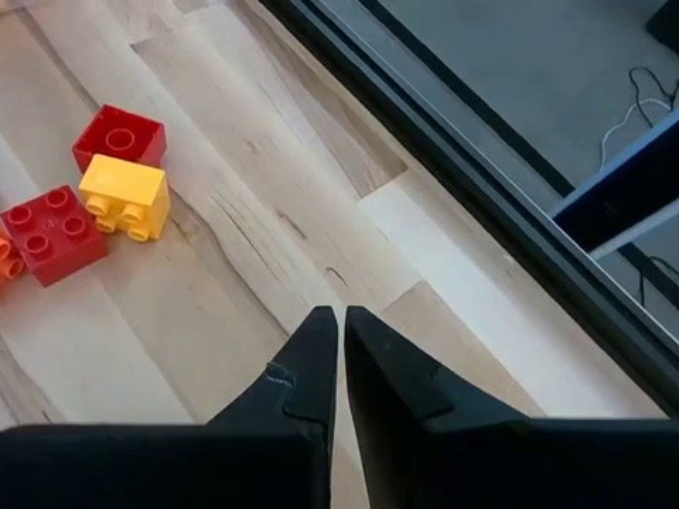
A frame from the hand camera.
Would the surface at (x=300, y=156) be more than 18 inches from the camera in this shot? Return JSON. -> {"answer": false}
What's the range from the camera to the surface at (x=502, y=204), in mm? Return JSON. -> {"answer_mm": 255}
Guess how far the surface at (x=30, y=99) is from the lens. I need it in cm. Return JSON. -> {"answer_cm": 23.6}
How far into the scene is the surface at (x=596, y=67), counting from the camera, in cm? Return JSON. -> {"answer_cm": 183.9}
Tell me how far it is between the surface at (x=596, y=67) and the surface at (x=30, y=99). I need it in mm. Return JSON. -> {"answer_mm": 2077}
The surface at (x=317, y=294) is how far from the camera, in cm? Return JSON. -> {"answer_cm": 22.6}
